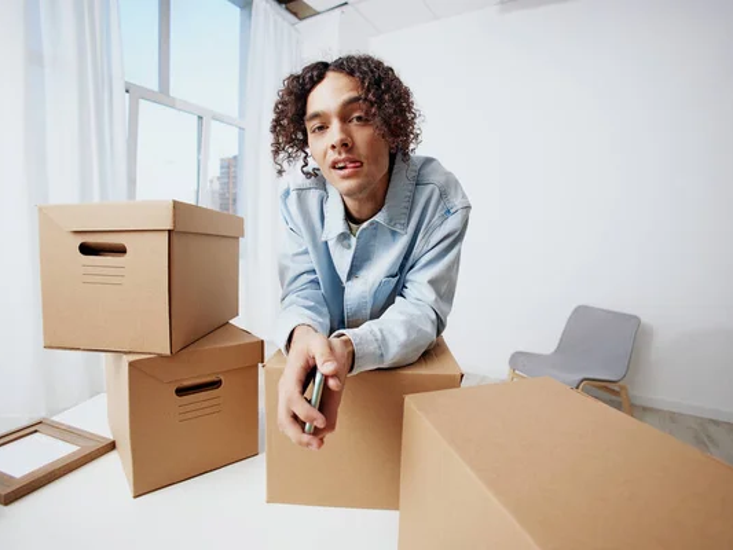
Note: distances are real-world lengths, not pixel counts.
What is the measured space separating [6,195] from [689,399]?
332 cm

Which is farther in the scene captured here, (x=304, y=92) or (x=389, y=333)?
(x=304, y=92)

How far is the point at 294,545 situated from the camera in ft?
1.58

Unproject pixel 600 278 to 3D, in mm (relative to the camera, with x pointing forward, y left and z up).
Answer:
(2165, -1384, -20)

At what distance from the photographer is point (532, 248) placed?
2335 mm

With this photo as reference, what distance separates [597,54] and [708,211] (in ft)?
3.48

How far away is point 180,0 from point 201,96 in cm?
51

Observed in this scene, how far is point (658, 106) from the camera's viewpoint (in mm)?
1984

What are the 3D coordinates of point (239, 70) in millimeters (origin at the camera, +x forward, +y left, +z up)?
(2725, 923, 1494)

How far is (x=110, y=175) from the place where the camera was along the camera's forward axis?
1757 millimetres

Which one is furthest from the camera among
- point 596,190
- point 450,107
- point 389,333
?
point 450,107

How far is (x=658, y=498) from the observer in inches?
11.1

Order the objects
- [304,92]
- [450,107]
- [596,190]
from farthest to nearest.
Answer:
[450,107]
[596,190]
[304,92]

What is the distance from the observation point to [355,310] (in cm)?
75

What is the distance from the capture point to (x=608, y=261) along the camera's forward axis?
215cm

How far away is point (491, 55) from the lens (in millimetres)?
2367

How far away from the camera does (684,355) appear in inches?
78.6

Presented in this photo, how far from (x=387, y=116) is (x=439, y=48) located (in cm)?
228

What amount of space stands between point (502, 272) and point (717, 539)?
2.30 meters

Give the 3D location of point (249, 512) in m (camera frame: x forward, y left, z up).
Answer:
(0.54, 0.17, -0.34)

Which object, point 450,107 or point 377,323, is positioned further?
point 450,107

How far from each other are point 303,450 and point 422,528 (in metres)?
0.22

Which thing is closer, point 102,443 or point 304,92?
point 102,443
